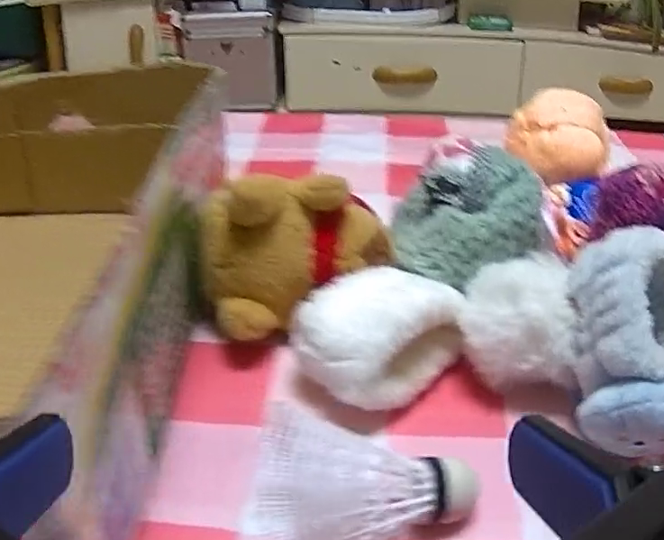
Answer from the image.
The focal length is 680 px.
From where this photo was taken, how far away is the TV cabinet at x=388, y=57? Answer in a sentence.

It's 129.8 cm away.

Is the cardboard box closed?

No, it's open.

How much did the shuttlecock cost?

I can't tell its price from the photo.

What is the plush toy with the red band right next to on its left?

The cardboard box.

